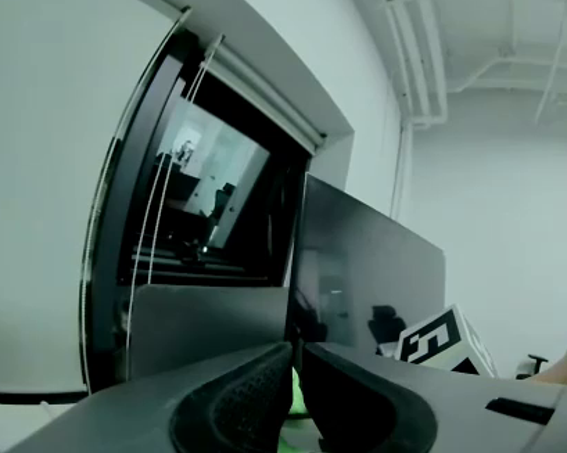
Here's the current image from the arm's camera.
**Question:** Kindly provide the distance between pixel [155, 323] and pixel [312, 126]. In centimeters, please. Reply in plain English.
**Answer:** That's roughly 106.1 cm.

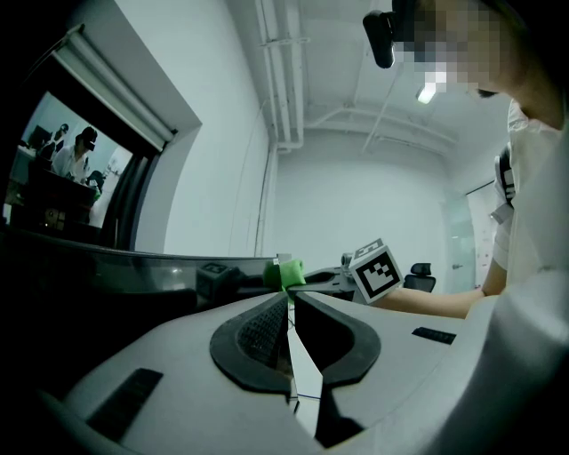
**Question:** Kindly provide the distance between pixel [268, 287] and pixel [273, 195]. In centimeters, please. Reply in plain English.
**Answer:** That's roughly 169.5 cm.

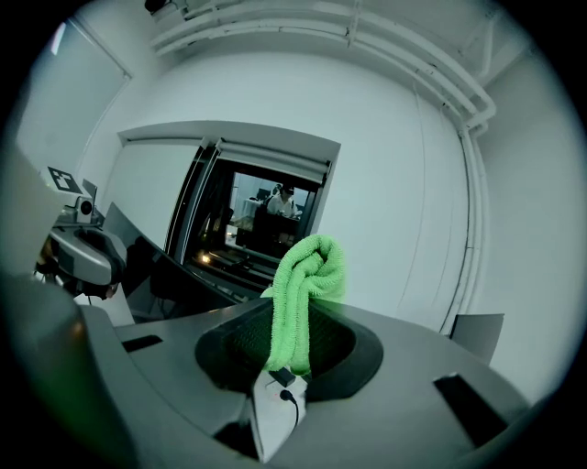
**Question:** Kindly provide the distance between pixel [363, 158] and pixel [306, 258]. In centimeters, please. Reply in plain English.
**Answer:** That's roughly 68.4 cm.

